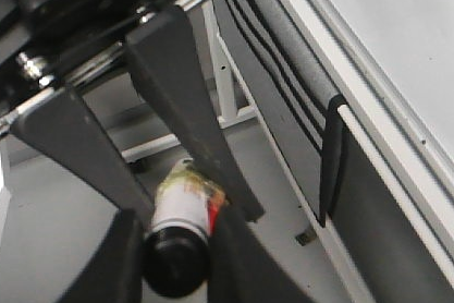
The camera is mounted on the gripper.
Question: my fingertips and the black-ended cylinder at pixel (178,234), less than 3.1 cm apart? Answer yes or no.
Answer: Yes.

